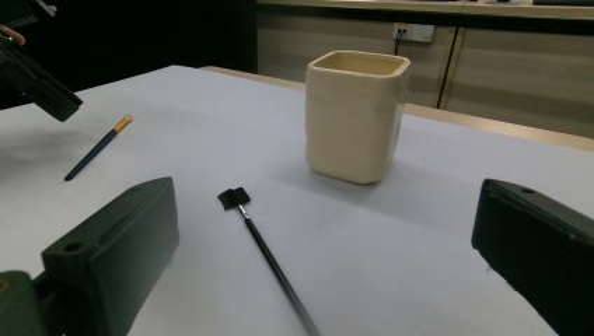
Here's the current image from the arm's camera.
the depth at the black brush at <271, 258> (centimeters)? A rough figure will do. Say it as you would aloud.
twenty-two centimetres
Which sits further from the lens, the cup at <357, 115> or the gold-ferruled brush at <94, 149>?
the gold-ferruled brush
Depth comparison between pixel <555, 147> and pixel <465, 205>: which is farther?
pixel <555, 147>
In this picture, how far from the camera is pixel <77, 129> (centimeters)? A rough figure will do. Say it as you would aloud.
forty-two centimetres
Looking at this photo, is pixel <286, 105> farther from the camera than pixel <201, 133>?
yes
Work out which of pixel <247, 322> and pixel <115, 125> is closer to the camera.
pixel <247, 322>
